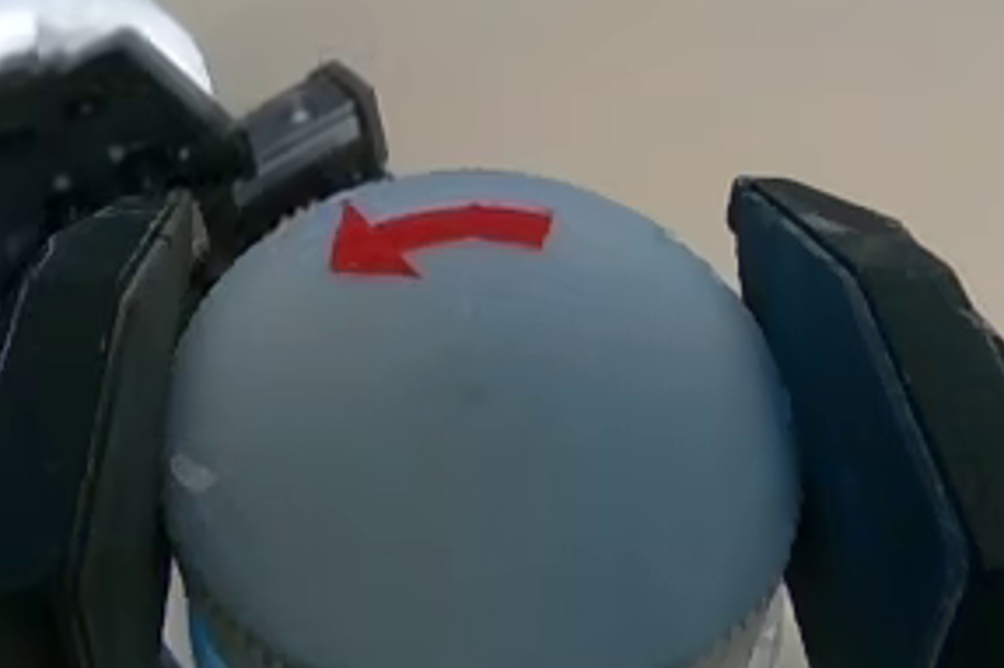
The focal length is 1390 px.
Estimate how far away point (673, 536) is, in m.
0.098
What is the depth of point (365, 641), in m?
0.091
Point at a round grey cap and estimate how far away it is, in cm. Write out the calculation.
Pixel: (477, 428)
Edge pixels: (165, 481), (795, 473)
Span in pixels = √((795 - 165)² + (481 - 473)²) = 630 px
True span ≈ 4.7 cm
Depth = focal length × true span / span in pixels = 1390 × 4.7 / 630 = 10.4 cm
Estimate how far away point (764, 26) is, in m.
0.513
